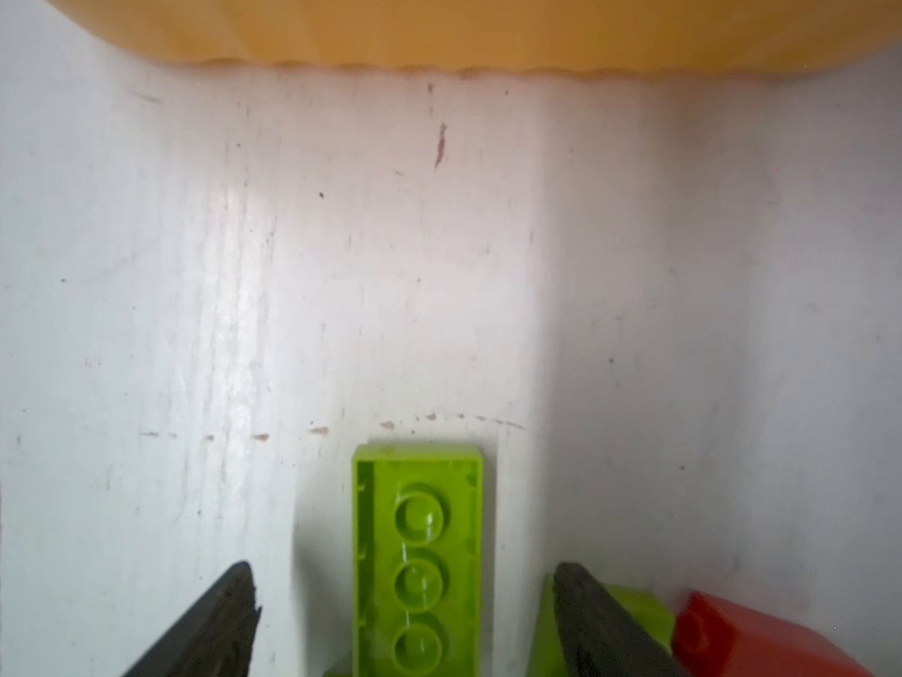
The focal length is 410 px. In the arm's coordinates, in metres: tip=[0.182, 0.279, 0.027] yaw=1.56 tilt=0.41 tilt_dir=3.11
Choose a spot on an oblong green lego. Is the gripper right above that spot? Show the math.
Oblong green lego: pixel (419, 558)
Spot straight below the gripper: (395, 561)
Error right in the image ≈ 0.006 m
Error up in the image ≈ 0.001 m
Image right, in the arm's axes = (cos(yaw), sin(yaw)) = (cos(1.56), sin(1.56)) = (0.011, 1.000)
Image up, in the arm's axes = (-sin(yaw), cos(yaw)) = (-1.000, 0.011)
Move = error right · image right + error up · image up = 0.006 · (0.011, 1.000) + 0.001 · (-1.000, 0.011) = (-0.001, 0.006) m
Target = tip + move = (0.182, 0.279) + (-0.001, 0.006) = (0.181, 0.285) m
Distance to move = √((-0.001)² + 0.006²) = 0.006 m
Lined up (within 0.02 m)? 0.006 < 0.02, so yes
